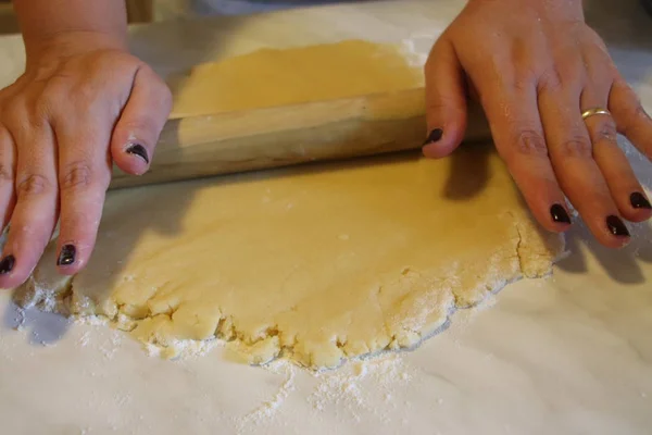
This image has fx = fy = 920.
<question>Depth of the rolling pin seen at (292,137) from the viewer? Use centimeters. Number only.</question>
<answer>49.2</answer>
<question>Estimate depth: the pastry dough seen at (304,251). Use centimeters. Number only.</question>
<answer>46.2</answer>
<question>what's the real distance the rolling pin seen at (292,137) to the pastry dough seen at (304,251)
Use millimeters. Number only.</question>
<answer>67</answer>
